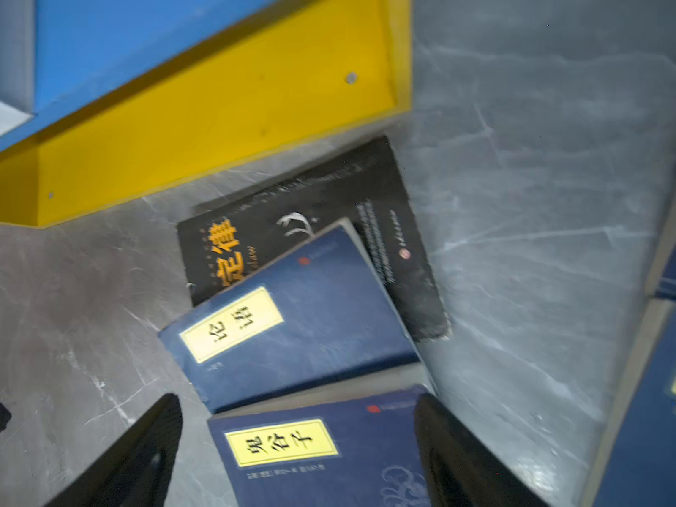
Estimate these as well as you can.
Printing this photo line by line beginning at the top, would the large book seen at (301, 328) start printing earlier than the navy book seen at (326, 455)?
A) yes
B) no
A
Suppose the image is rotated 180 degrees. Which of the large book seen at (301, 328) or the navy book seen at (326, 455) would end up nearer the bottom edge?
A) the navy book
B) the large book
B
